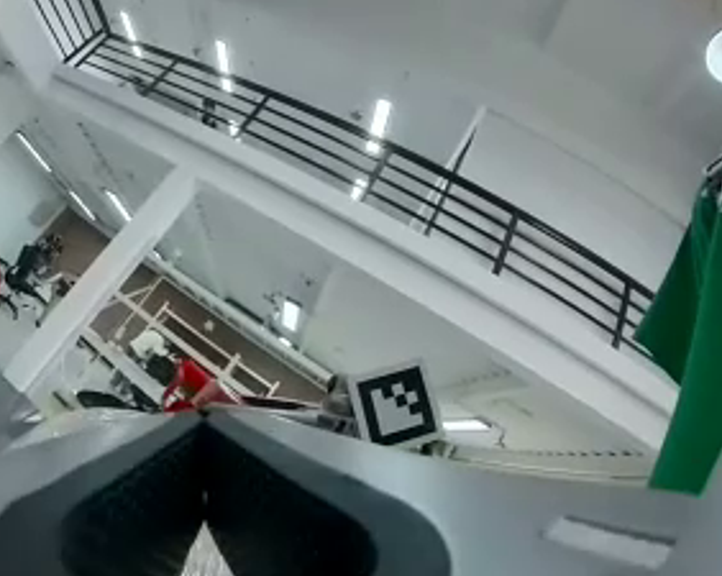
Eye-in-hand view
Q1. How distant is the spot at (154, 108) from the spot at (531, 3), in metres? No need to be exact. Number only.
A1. 4.41

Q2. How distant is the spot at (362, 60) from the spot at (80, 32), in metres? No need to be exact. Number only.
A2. 3.98

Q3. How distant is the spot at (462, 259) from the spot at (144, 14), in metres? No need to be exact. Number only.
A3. 7.54

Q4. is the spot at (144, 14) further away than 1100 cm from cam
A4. no

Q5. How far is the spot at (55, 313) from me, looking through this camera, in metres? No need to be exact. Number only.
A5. 2.40

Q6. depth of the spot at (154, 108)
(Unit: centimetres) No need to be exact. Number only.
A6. 310

